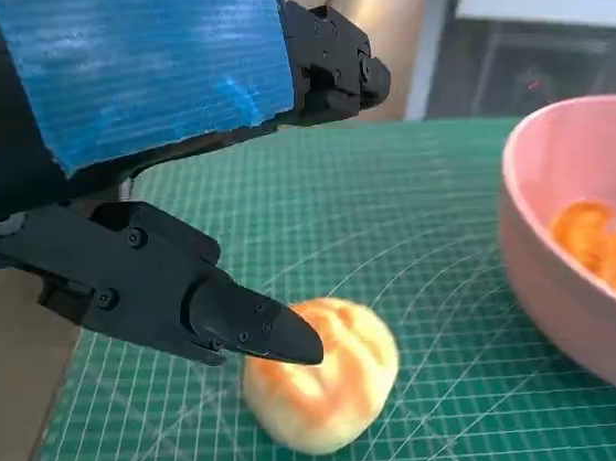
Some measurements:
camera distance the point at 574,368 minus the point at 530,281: 4.0 centimeters
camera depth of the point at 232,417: 22.4 centimeters
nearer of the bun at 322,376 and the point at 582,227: The bun at 322,376
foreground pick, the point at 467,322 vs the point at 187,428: The point at 187,428
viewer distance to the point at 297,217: 33.7 centimeters
